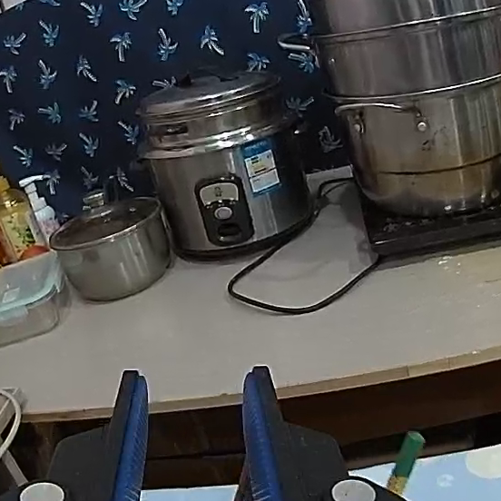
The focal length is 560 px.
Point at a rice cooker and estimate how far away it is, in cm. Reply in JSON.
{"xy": [218, 150], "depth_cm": 79.5}
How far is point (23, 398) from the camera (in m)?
0.665
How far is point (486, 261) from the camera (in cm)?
64.3
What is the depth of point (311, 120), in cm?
104.2
